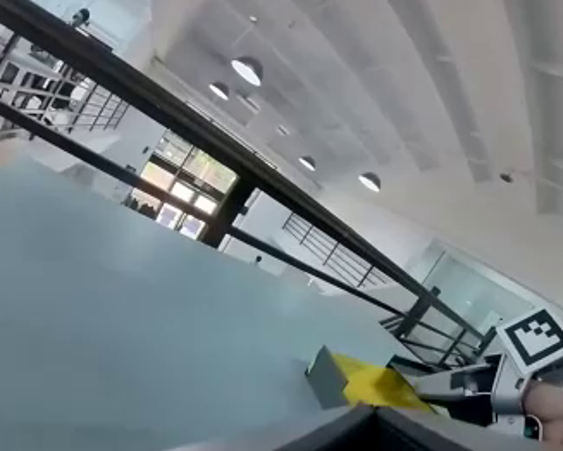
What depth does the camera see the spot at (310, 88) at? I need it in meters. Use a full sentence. The distance from the camera to the spot at (310, 88) is 4.843 meters.
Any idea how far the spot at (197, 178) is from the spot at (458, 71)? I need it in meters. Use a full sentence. Taking depth into account, the spot at (197, 178) and the spot at (458, 71) are 5.351 meters apart.
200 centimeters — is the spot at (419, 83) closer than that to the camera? No
